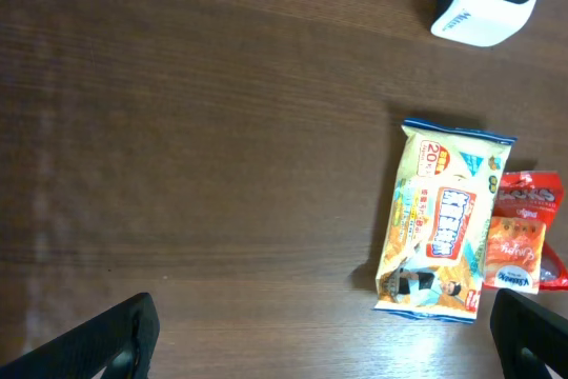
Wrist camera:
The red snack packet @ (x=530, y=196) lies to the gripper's right.
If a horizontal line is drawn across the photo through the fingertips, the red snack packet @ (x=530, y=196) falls above it.
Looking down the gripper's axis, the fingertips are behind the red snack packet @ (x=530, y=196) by 12 inches.
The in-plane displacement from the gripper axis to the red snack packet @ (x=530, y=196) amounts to 10 inches right and 5 inches down.
